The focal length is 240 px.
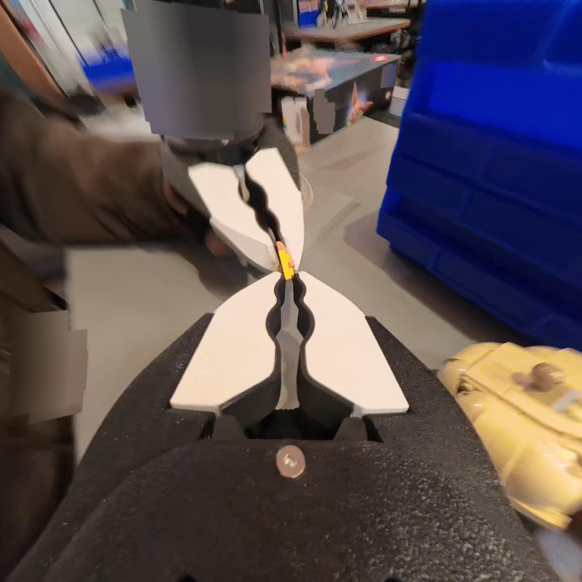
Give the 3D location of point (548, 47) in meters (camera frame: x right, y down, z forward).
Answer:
(0.108, -0.102, 0.102)

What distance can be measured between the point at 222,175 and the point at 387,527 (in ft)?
0.58

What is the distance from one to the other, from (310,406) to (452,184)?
0.17 metres

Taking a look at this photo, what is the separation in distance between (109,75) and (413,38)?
397.9 cm

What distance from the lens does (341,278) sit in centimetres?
24.5

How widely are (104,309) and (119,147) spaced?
0.16m

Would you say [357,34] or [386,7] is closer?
[357,34]

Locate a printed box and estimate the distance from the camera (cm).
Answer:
(330, 78), 42.2 cm

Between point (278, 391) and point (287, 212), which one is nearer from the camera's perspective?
point (278, 391)

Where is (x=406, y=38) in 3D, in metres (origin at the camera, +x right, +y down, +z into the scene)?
(1.589, -3.454, 3.346)

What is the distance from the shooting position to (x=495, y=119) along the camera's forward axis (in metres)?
0.13

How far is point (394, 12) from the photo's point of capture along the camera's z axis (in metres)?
3.32

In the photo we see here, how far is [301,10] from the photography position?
2191mm

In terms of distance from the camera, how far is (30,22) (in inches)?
72.02

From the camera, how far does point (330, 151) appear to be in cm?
41.9

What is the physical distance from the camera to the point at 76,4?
3894mm

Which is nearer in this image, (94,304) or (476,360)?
(476,360)

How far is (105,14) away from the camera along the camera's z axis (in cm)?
423.0
